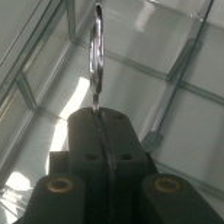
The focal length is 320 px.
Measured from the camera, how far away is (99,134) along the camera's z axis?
9.6 centimetres

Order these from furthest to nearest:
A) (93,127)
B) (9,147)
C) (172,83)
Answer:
(172,83) > (9,147) > (93,127)

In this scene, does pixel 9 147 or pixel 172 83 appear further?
pixel 172 83

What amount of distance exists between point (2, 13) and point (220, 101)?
138 mm

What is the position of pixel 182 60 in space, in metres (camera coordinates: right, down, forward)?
(0.039, -0.030, 0.189)

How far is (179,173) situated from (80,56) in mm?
85

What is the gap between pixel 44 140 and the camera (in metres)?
0.167

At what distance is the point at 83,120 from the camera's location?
0.108 meters

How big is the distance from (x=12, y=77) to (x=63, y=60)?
51mm

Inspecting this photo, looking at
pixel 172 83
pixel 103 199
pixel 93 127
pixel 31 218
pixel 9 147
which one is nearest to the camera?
pixel 31 218

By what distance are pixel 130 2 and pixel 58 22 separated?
63 millimetres

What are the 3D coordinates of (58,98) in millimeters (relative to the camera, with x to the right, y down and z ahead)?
(-30, -8, 175)

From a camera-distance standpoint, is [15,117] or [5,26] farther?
[5,26]

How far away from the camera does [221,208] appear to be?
0.166 m

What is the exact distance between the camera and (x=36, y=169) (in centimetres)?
16.2

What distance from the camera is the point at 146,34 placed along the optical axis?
0.193m

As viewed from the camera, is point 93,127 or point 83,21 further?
point 83,21

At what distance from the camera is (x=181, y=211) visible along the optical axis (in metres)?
0.065

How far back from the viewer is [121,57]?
0.612 feet

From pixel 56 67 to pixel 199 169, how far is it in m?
0.095

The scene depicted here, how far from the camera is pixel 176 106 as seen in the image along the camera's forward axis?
0.592ft

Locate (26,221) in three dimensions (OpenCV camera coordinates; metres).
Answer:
(-0.016, 0.021, 0.058)

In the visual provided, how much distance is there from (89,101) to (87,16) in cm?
5.5
